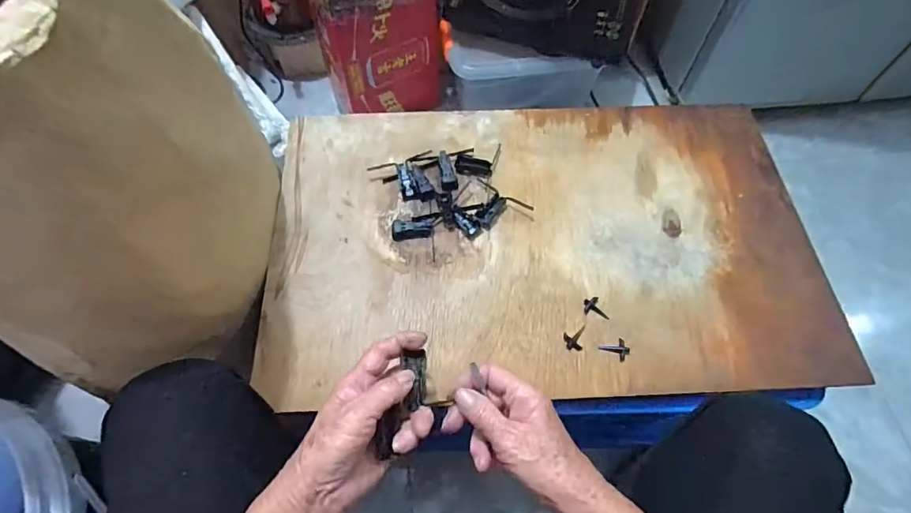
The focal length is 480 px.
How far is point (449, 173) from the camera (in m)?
0.609
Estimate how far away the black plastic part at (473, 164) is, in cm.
62.6
